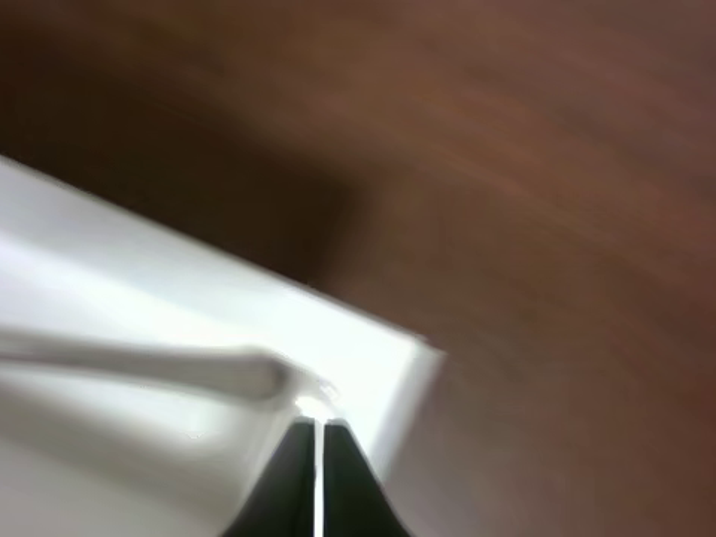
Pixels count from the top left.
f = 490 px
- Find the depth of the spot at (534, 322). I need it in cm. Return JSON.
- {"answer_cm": 19.6}
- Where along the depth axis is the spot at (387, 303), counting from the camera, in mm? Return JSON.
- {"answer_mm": 187}
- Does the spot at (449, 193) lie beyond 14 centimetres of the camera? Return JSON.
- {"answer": true}
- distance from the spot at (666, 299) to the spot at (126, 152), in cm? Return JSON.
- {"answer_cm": 21.5}
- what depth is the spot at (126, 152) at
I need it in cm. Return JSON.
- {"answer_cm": 16.9}
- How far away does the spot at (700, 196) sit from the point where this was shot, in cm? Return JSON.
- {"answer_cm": 19.9}
